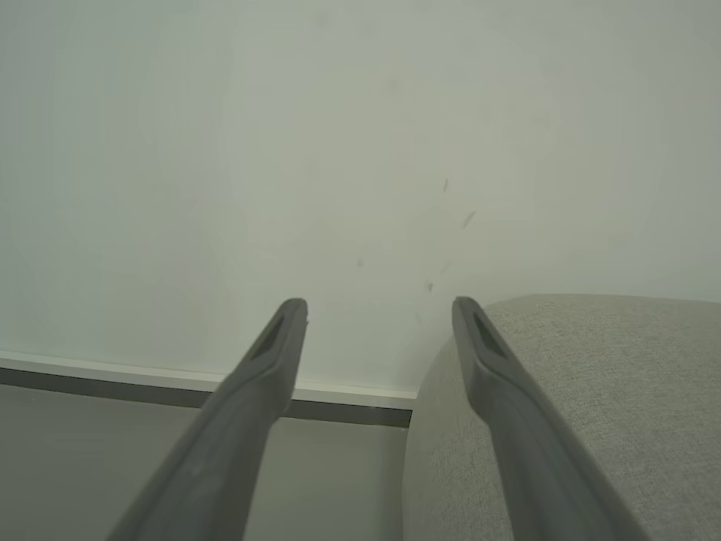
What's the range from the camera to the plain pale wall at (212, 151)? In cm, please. 41.4 cm
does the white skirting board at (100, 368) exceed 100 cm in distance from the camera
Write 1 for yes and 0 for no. 0
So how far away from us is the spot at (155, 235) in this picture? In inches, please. 18.3 in
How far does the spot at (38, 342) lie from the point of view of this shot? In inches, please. 22.1 in
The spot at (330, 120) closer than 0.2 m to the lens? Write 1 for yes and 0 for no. 0
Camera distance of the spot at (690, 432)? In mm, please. 145 mm
